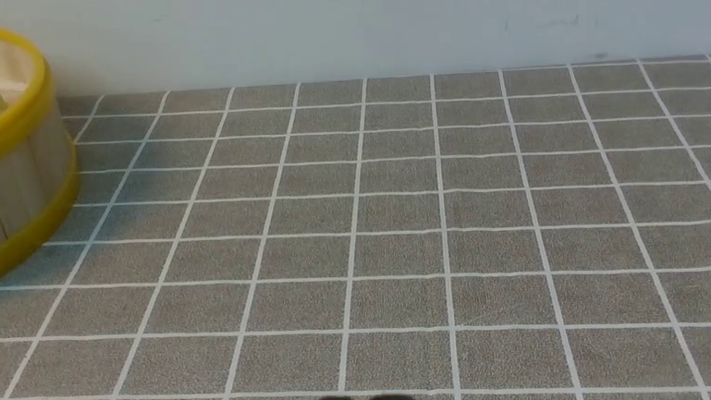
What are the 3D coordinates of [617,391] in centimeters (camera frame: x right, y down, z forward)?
(10.5, 7.7, 33.6)

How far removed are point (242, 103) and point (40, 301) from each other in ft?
0.770

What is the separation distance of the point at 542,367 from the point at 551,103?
26.2cm

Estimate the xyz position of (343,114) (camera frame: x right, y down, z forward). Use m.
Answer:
(-0.008, -0.059, 0.578)

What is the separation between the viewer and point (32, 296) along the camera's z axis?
0.420m

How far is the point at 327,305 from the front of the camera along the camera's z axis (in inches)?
15.59

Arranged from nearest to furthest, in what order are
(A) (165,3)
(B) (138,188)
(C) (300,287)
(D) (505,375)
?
1. (D) (505,375)
2. (C) (300,287)
3. (B) (138,188)
4. (A) (165,3)

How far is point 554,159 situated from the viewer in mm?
503

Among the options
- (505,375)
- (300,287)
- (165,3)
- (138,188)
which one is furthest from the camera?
(165,3)

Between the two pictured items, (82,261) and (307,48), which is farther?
(307,48)

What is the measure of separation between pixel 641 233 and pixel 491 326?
10.9cm

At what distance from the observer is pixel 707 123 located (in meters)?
0.527

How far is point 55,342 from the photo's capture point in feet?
1.272

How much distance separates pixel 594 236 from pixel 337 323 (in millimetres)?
143

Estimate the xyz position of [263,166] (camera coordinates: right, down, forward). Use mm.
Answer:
(-57, -21, 520)

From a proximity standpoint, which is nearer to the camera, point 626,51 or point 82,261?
point 82,261

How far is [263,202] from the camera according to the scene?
484mm

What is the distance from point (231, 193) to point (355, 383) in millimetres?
182

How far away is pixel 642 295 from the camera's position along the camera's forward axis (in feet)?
1.271

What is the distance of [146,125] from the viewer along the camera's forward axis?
0.585 metres

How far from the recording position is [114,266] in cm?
43.7

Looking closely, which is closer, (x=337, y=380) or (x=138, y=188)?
(x=337, y=380)

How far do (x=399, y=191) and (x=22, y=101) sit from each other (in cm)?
20.9
